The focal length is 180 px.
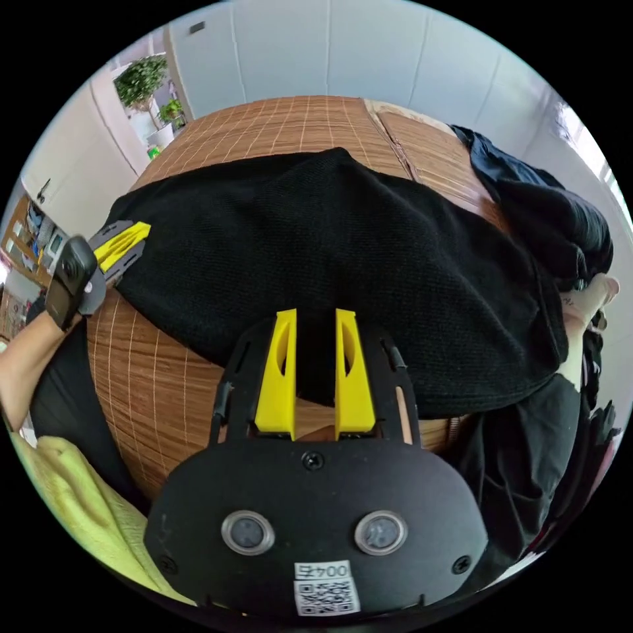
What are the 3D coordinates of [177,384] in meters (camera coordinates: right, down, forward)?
(-0.207, 0.090, 0.212)

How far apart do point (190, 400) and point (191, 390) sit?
1.6 centimetres

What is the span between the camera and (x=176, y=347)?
0.224 m

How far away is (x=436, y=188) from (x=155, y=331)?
62.3cm

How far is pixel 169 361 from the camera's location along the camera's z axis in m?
0.219

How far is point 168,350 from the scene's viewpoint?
0.222 metres

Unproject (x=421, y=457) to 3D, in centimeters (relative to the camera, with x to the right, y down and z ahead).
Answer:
(3.4, 4.5, 4.5)

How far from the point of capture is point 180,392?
210 millimetres

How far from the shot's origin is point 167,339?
0.742ft

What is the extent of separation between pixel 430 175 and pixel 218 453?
57.1 cm

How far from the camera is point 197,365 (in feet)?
0.717

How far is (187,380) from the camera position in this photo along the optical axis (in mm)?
214

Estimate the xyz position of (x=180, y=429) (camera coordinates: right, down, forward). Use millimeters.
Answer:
(-205, 158, 198)

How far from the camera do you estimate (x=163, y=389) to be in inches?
8.25

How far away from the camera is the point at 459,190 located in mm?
311
